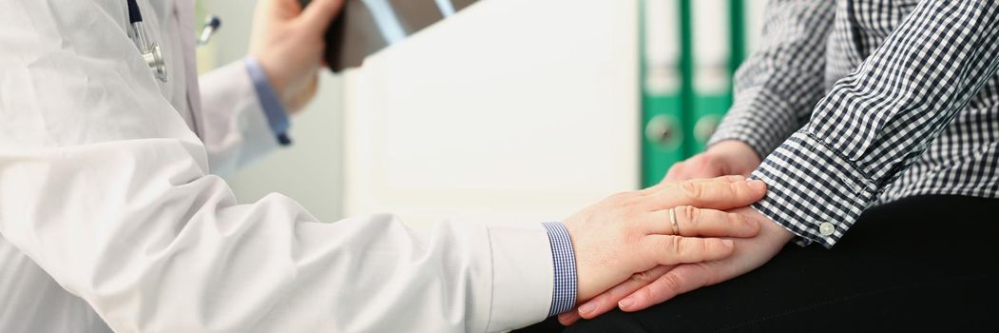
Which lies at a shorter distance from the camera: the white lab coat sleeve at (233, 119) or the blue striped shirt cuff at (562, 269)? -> The blue striped shirt cuff is closest.
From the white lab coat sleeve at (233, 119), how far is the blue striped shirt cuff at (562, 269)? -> I'd say 78.2 centimeters.
